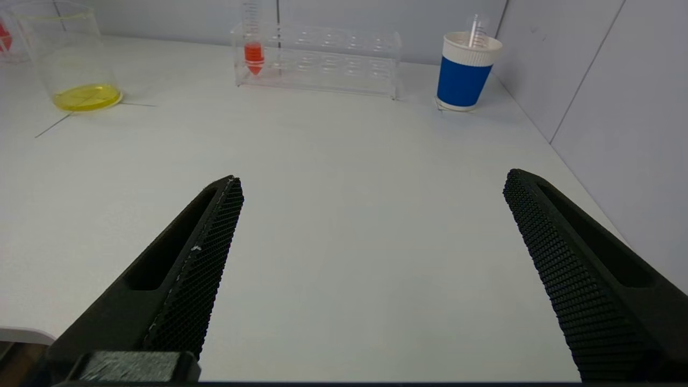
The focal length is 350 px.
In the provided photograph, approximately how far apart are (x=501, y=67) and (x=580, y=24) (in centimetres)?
20.3

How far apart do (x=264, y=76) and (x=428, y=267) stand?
0.390m

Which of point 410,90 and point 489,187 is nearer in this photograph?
point 489,187

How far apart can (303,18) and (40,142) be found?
17.59 inches

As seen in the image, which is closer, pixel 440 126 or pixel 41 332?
pixel 41 332

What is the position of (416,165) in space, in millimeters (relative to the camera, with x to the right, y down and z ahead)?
(77, -36, 387)

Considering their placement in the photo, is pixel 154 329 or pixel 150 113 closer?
pixel 154 329

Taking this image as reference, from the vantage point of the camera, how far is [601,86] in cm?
36.8

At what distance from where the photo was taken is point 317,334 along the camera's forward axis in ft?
0.738

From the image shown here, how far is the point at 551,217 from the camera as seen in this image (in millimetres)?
96

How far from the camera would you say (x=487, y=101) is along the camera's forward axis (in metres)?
0.541

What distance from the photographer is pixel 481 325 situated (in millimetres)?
239

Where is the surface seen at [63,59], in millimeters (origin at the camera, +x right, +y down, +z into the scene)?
(-314, -153, 384)

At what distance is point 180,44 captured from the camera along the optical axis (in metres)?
0.635

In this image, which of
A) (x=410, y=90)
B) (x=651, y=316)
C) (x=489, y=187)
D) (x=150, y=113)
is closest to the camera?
(x=651, y=316)

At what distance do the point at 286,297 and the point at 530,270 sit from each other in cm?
19.4

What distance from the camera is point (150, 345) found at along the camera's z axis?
6.6 centimetres

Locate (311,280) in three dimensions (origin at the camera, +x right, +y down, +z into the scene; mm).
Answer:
(-26, 60, 258)

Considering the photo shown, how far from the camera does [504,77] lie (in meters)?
0.598

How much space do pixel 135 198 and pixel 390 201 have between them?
0.232 metres

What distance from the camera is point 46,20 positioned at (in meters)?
0.360

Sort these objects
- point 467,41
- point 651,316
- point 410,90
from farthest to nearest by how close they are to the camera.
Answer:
1. point 410,90
2. point 467,41
3. point 651,316

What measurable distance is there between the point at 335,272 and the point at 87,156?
11.28 inches
